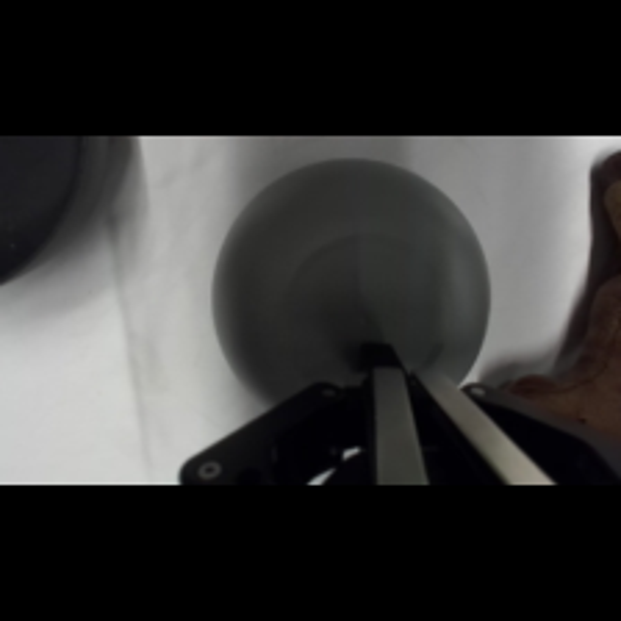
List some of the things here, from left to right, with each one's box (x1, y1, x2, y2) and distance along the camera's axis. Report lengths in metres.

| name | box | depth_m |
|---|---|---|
| black round pan | [0, 136, 103, 283] | 0.201 |
| gray bowl | [213, 161, 491, 402] | 0.158 |

